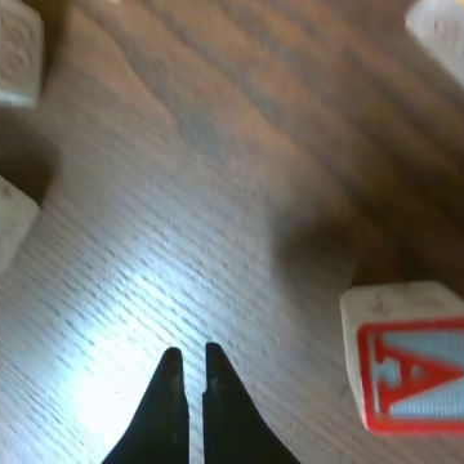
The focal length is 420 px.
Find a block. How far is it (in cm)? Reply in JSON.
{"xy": [416, 334], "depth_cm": 9.9}
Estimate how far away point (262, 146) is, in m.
0.130
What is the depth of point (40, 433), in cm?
16.5
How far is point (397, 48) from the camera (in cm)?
11.8
